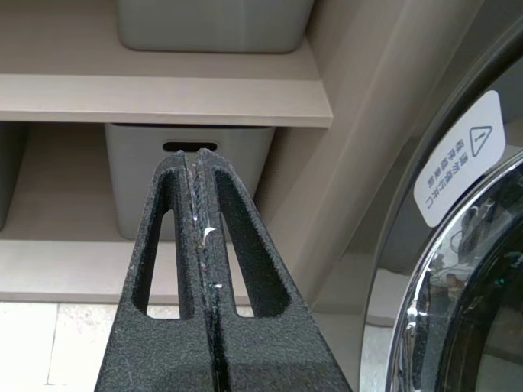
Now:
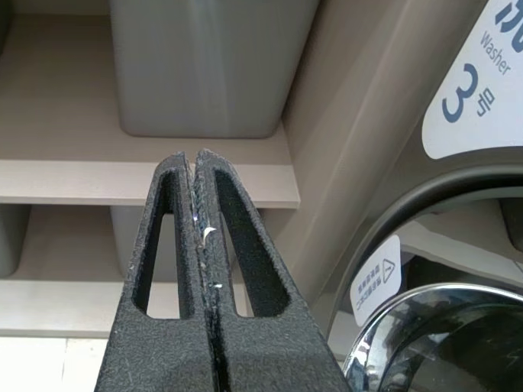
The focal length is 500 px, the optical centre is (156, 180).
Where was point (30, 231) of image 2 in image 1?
[20, 185]
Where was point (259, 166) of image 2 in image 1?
[282, 82]
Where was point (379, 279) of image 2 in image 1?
[464, 157]
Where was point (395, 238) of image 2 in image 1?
[491, 94]
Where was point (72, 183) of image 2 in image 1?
[61, 98]
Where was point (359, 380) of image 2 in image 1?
[430, 302]
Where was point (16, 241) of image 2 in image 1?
[3, 195]
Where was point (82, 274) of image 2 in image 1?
[76, 234]
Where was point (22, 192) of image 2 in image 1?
[1, 107]
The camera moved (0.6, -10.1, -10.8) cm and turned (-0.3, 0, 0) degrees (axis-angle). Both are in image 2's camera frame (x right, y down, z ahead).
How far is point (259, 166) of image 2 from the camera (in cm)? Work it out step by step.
Same point in image 1: (282, 82)
Lens distortion: small
Without the rotation = (282, 82) rotated by (0.3, 0, 0) degrees = (282, 79)
Parallax in y = 79 - 166 = -87 px
Pixels from centre = 79 - 180 = -101 px
Depth = (focal length * move down - pixels from centre * move ahead) / parallax = (500 * (-10.1) - (-101) * (-10.8)) / (-87) = (-5050 - 1090.8) / (-87) = -6140.8 / (-87) = 70.6 cm
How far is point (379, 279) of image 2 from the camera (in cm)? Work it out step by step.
Same point in image 1: (464, 157)
Lens distortion: small
Without the rotation = (464, 157) rotated by (0.3, 0, 0) degrees = (464, 154)
Parallax in y = 154 - 279 = -125 px
Pixels from centre = 154 - 180 = -26 px
Depth = (focal length * move down - pixels from centre * move ahead) / parallax = (500 * (-10.1) - (-26) * (-10.8)) / (-125) = (-5050 - 280.8) / (-125) = -5330.8 / (-125) = 42.6 cm
